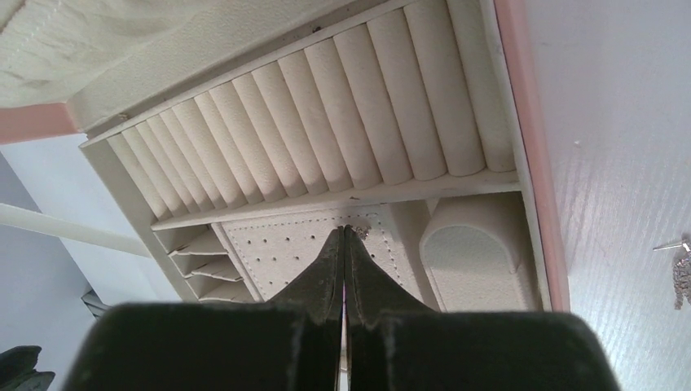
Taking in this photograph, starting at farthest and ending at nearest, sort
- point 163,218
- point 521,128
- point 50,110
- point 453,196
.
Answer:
point 163,218, point 50,110, point 453,196, point 521,128

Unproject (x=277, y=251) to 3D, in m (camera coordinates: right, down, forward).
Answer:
(-0.037, 0.029, 0.184)

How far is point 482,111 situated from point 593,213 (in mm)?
113

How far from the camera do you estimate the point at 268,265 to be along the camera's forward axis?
7.59 inches

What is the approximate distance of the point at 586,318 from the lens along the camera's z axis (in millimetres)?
210

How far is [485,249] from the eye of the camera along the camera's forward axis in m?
0.117

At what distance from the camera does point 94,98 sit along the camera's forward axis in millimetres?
180

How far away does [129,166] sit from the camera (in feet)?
0.691

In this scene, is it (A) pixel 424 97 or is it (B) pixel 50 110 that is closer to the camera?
(A) pixel 424 97

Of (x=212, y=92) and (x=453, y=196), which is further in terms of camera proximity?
(x=212, y=92)

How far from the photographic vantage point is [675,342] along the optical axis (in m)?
0.193

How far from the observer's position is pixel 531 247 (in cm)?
11.7

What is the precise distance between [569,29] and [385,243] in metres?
0.119

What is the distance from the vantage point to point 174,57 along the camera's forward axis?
14.2 cm

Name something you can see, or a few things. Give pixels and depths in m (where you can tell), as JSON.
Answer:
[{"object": "tiny silver earring", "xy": [364, 233]}, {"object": "perforated earring panel", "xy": [277, 244], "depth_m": 0.181}]

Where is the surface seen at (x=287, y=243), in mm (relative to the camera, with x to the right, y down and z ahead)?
(-31, 24, 178)

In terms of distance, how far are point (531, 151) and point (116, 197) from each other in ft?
0.733
